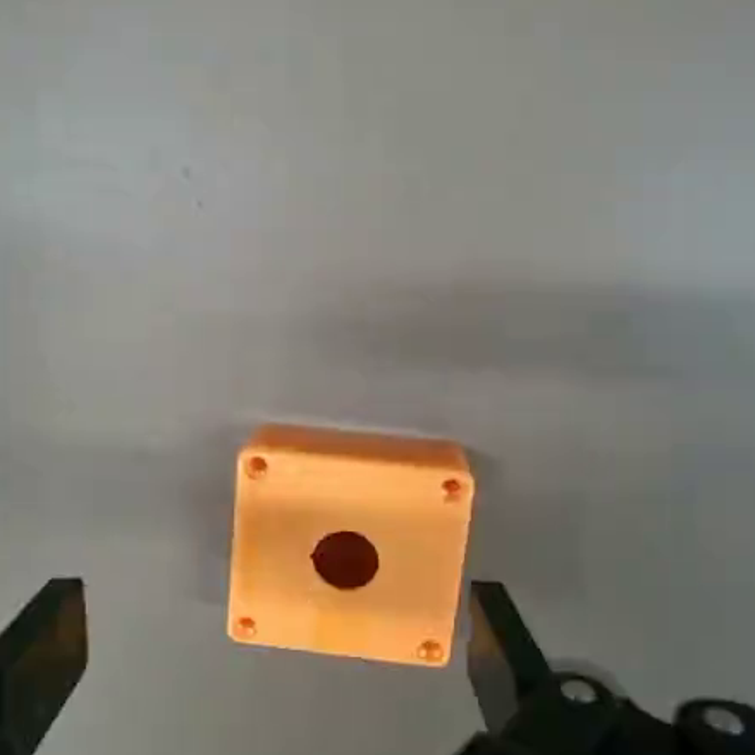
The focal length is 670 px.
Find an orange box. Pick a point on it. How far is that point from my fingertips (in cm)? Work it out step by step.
Where the fingertips would meet: at (280, 592), depth ≈ 15.6 cm
Orange box: at (353, 520), depth ≈ 22.0 cm
Forward = object depth - fingertip depth = 22.0 - 15.6 = 6.4 cm
Right of the fingertips ≈ 2.1 cm
Down from the fingertips ≈ -0.3 cm
Distance = √(forward² + right² + down²) = √(6.4² + 2.1² + (-0.3)²) = 6.7 cm
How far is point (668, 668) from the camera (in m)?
0.256
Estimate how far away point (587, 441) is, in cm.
24.2
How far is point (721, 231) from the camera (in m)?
0.226
